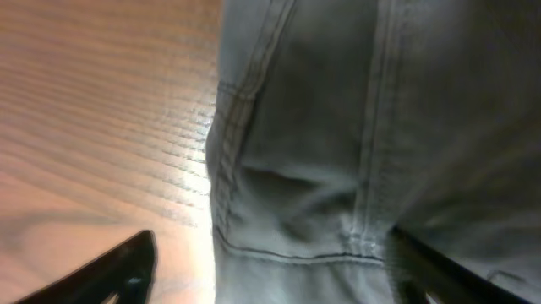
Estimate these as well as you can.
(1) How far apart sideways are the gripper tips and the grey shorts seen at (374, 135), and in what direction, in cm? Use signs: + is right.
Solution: +3.8
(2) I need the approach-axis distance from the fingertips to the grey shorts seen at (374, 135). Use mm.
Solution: 20
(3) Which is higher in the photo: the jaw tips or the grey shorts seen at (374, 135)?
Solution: the grey shorts seen at (374, 135)
